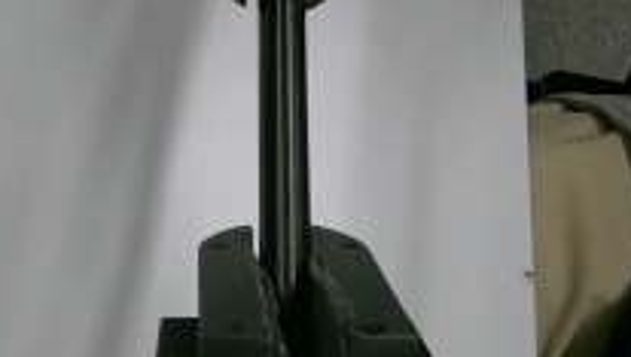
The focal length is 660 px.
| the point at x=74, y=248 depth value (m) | 0.187 |
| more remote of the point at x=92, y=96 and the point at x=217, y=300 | point at x=92, y=96 |
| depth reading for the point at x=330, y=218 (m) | 0.203 |
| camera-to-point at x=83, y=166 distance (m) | 0.200 |
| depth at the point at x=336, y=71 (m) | 0.228 |
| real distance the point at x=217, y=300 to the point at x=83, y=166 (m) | 0.130 |
